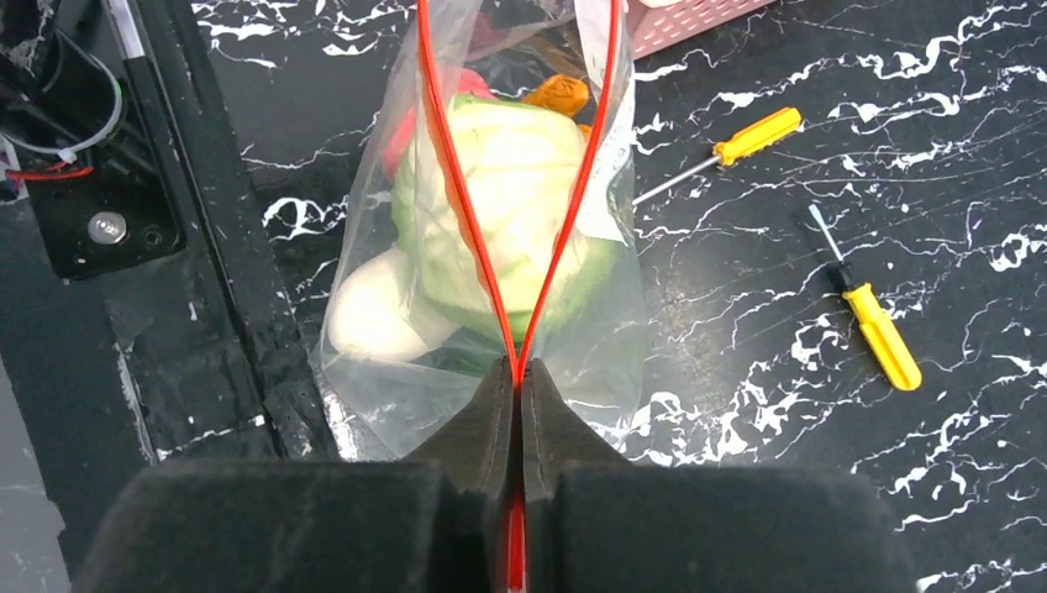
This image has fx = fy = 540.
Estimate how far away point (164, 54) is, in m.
0.336
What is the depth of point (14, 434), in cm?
29.5
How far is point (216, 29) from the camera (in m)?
0.341
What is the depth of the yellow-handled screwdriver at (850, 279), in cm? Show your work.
Physical span ≈ 14.7 cm
Opposite edges: (809, 207), (913, 389)
Span in the image = √((913 - 809)² + (389 - 207)²) = 210 px
Distance from the camera = focal length · physical span / span in the image = 540 · 14.7 / 210 = 37.8 cm
